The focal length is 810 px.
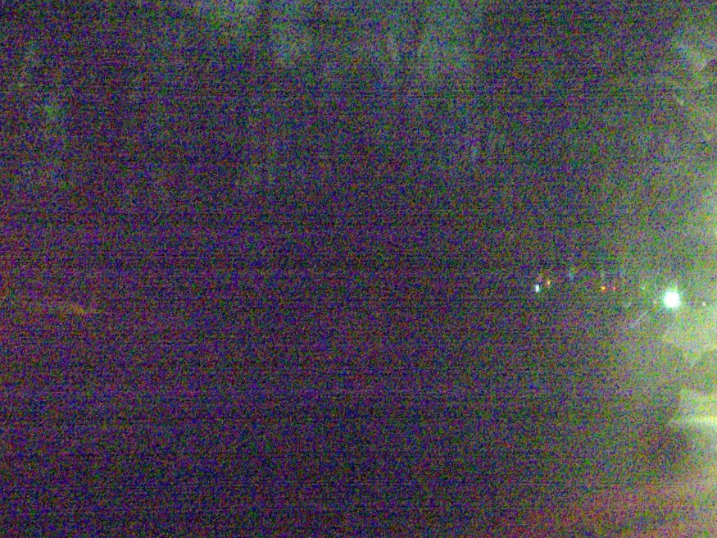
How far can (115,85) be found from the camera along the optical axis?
16.1ft

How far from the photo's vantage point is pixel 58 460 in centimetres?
1840

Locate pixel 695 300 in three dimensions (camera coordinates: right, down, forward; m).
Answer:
(4.96, 0.45, 11.53)

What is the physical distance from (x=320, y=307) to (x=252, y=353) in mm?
791

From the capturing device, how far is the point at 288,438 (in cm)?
866

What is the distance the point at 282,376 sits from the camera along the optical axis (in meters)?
6.91

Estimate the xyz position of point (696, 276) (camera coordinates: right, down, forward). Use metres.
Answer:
(4.77, 0.11, 11.02)

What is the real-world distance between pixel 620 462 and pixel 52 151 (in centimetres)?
1529

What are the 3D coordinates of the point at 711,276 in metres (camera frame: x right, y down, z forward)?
(5.62, 0.11, 12.43)

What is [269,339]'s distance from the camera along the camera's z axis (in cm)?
666

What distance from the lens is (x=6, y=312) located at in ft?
13.1

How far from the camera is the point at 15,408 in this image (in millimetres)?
3830

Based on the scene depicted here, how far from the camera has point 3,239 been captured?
4518 millimetres

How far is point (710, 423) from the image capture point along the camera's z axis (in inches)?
435
